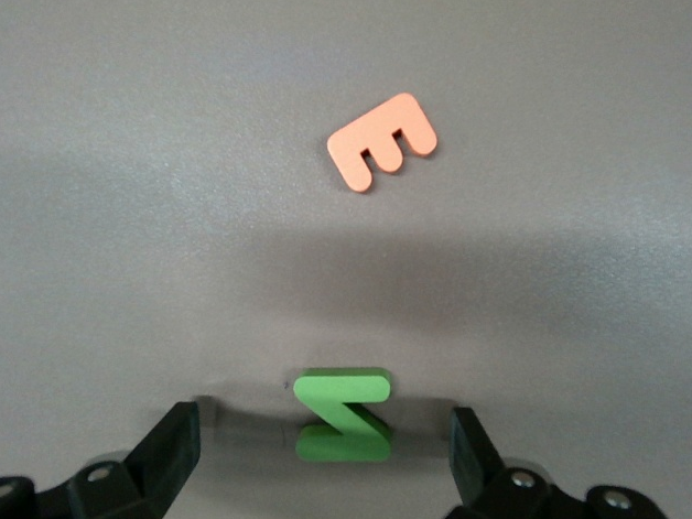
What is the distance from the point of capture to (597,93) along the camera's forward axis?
0.137m

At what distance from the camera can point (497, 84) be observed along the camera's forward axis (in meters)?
0.139

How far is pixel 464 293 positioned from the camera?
14.4 centimetres

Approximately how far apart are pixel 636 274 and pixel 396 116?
0.315 ft

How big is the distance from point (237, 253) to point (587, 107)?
0.413 feet

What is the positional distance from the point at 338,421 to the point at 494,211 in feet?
0.286

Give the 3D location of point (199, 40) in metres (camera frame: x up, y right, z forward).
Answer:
(0.073, -0.049, 0.142)

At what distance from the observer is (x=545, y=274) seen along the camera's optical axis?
0.467 feet

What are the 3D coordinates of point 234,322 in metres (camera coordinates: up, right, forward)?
(-0.022, -0.039, 0.149)

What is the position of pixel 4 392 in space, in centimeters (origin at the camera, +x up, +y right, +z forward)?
(-4.8, -12.3, 15.4)

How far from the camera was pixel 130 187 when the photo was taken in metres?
0.147

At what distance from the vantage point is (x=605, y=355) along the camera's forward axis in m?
0.143

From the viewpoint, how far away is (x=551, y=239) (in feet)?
0.464

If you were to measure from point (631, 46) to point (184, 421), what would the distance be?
18.9 centimetres

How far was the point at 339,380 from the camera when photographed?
0.463ft

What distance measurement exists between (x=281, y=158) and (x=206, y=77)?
0.037 metres

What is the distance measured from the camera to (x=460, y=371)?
14.6cm

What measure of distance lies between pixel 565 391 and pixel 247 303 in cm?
11.4
